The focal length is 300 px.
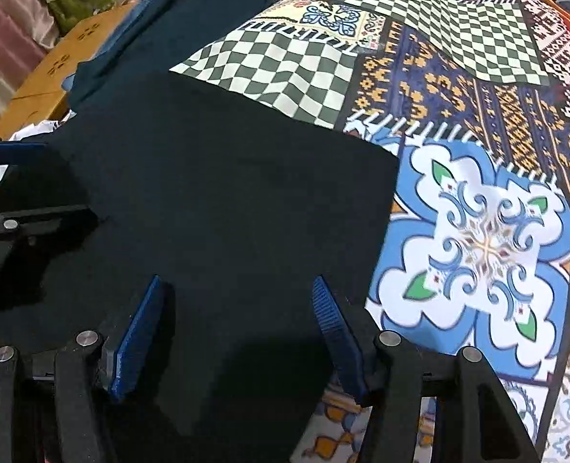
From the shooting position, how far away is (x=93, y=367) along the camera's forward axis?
60 millimetres

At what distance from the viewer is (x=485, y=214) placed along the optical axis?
0.485ft

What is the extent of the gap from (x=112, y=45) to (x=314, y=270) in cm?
46.2

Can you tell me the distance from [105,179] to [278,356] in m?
0.13

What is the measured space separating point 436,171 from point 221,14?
35.7 centimetres

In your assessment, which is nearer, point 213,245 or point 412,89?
point 213,245

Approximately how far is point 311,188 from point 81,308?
123 millimetres

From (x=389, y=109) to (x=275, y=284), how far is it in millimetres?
148

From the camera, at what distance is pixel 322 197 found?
0.14 metres

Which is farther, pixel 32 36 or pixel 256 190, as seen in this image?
pixel 32 36

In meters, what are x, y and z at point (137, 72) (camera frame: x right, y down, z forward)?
(-0.184, -0.206, 0.311)

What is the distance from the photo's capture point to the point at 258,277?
124 millimetres

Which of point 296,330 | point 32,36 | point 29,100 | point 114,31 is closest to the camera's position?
point 296,330

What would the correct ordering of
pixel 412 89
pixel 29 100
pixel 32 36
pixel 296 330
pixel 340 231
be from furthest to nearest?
pixel 32 36 > pixel 29 100 > pixel 412 89 > pixel 340 231 > pixel 296 330

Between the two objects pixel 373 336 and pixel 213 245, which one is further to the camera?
pixel 213 245

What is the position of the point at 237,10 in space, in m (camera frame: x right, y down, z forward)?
(-0.055, -0.309, 0.332)

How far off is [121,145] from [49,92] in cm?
55.1

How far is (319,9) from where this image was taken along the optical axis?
214mm

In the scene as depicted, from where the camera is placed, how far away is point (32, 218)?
4.00 inches

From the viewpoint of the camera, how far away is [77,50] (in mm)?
494

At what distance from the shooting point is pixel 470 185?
0.16m

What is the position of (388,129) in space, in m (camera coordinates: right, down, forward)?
(0.072, -0.067, 0.186)

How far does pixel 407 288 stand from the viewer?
13.6 centimetres
